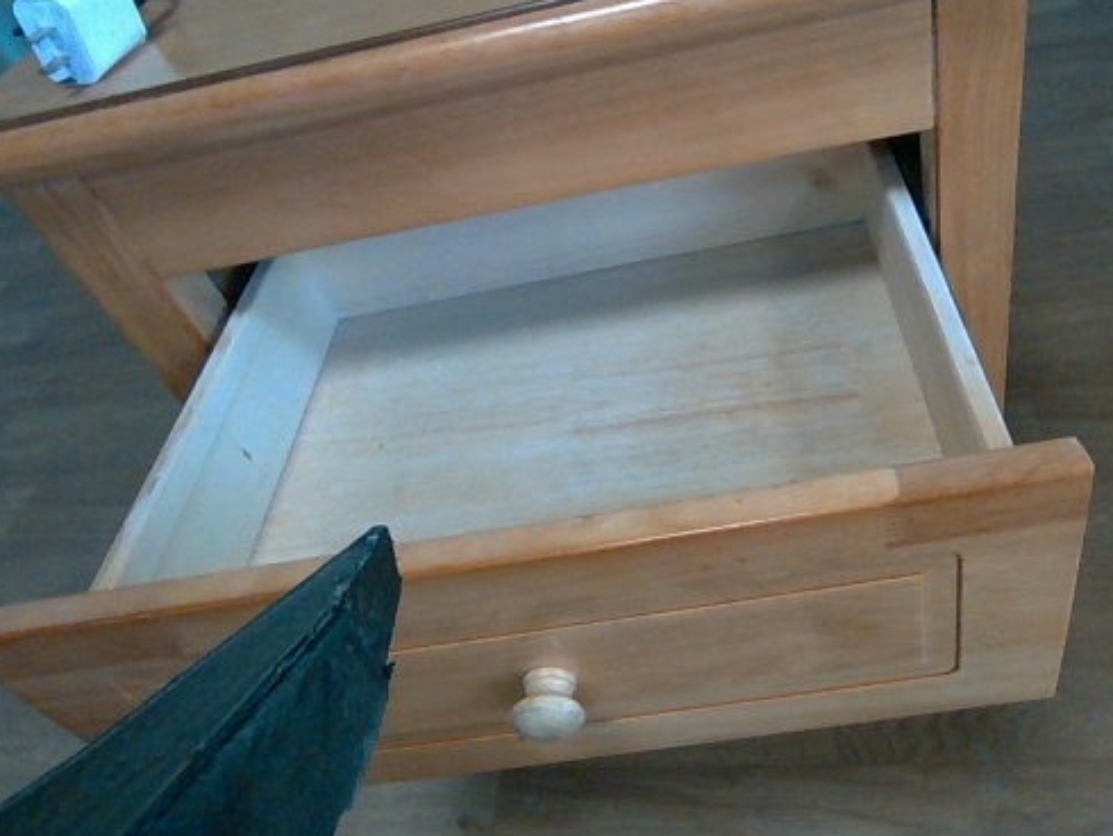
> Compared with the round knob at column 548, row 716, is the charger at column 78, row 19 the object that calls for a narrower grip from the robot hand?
no
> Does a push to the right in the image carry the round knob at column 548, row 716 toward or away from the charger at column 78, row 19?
away from
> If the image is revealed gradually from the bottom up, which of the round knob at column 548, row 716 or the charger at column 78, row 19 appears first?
the round knob
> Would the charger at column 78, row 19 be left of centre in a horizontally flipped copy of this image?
no
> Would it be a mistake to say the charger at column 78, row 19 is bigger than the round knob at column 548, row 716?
no
